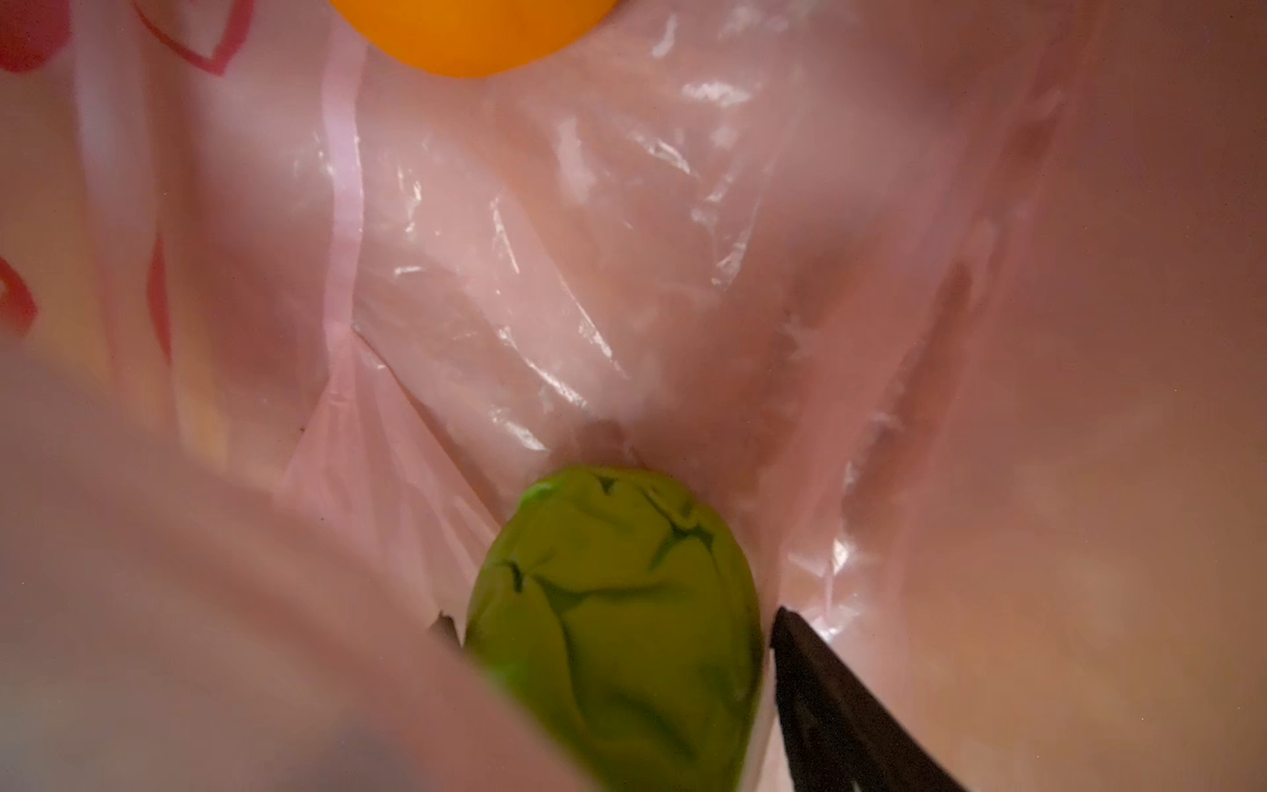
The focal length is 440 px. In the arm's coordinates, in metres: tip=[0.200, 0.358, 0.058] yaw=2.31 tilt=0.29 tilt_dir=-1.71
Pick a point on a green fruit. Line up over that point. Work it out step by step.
Green fruit: at (602, 548)
Where the gripper would land: (613, 636)
Gap right in the picture ≈ -0.002 m
Gap up in the picture ≈ 0.020 m
Picture right, in the arm's axes = (cos(yaw), sin(yaw)) = (cos(2.31), sin(2.31)) = (-0.674, 0.739)
Picture up, in the arm's axes = (-sin(yaw), cos(yaw)) = (-0.739, -0.674)
Move = gap right * picture right + gap up * picture up = -0.002 * (-0.674, 0.739) + 0.020 * (-0.739, -0.674) = (-0.013, -0.015) m
New position = tip + move = (0.200, 0.358) + (-0.013, -0.015) = (0.187, 0.343) m
Length of the move = sqrt((-0.013)^2 + (-0.015)^2) = 0.01985 m
Lined up before the move (within 0.02 m)? 0.01985 < 0.02, so yes
